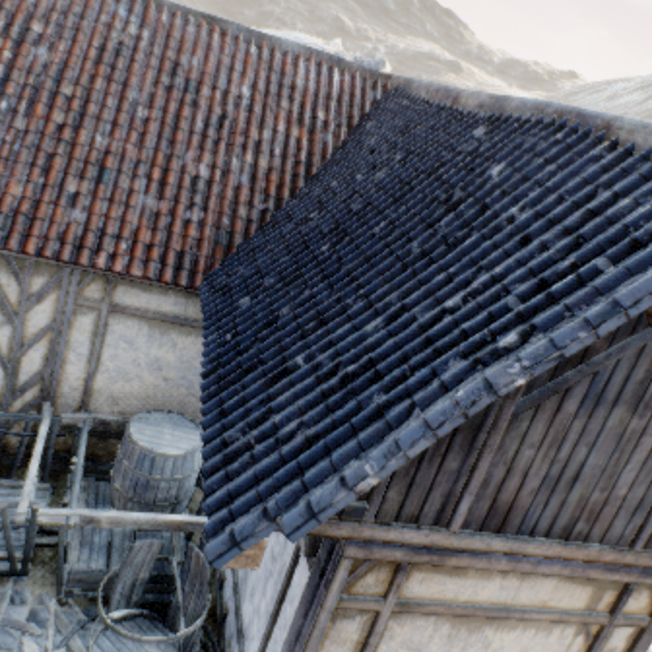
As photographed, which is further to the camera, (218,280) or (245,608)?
(218,280)

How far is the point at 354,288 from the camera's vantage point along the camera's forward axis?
5.24 meters

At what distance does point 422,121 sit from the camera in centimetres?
755

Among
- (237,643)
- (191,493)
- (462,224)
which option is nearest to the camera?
(462,224)

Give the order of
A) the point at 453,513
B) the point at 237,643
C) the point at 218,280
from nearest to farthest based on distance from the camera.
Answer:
the point at 453,513 < the point at 237,643 < the point at 218,280

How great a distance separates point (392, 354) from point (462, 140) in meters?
3.04

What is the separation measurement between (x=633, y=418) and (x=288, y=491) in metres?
2.45

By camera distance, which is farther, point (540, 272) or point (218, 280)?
point (218, 280)

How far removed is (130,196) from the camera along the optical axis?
747cm

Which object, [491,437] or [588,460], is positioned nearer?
[491,437]

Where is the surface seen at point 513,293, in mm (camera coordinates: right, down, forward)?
(1212, -219, 3993)

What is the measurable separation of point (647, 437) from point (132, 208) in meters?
5.92

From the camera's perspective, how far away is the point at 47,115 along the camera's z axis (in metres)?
7.47

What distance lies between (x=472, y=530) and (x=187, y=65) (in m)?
7.13

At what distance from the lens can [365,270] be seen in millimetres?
5383

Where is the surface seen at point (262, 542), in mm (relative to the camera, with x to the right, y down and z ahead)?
(-365, 1251, 3736)

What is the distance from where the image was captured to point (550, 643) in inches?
203

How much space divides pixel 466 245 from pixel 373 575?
2.46 m

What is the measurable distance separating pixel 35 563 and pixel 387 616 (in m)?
4.33

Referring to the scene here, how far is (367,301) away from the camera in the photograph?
492 cm

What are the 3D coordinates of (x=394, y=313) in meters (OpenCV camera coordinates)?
(0.51, -0.11, 4.57)

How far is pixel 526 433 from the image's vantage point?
4.20 metres

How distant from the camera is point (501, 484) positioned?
4.34 meters
